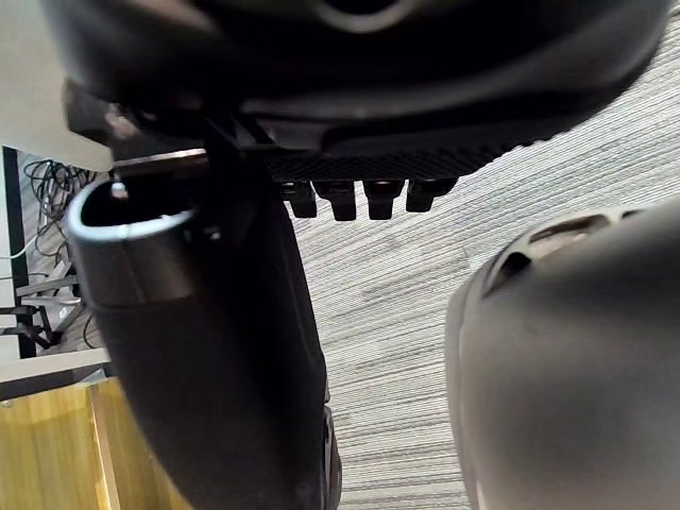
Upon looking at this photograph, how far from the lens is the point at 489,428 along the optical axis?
0.14 meters

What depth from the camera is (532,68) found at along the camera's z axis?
0.04 m

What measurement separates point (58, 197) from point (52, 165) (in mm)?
136

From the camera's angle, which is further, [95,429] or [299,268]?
[95,429]

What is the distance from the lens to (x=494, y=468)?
0.414 feet

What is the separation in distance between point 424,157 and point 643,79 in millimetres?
603

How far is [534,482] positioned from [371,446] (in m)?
0.54

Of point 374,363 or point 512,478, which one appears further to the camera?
point 374,363

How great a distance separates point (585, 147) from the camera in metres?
0.47

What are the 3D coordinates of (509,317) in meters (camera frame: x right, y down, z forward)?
(0.085, 0.030, 0.167)

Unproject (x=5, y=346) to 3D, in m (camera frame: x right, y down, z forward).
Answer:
(-1.103, 0.282, 1.005)

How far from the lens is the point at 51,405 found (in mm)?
488

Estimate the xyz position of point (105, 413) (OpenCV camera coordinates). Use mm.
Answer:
(-393, 251, 516)

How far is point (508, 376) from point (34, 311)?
1419 mm

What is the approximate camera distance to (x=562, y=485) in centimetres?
10.0

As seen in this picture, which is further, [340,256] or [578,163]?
[340,256]

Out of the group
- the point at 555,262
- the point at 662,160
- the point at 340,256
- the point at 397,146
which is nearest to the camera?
the point at 397,146

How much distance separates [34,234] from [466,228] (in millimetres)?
1458

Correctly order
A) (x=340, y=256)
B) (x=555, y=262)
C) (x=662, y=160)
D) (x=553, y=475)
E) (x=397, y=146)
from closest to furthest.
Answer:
1. (x=397, y=146)
2. (x=553, y=475)
3. (x=555, y=262)
4. (x=662, y=160)
5. (x=340, y=256)

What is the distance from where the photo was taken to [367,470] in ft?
1.89

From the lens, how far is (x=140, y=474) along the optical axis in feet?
1.77

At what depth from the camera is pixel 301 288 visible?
68 mm

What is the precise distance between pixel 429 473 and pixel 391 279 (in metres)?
0.33
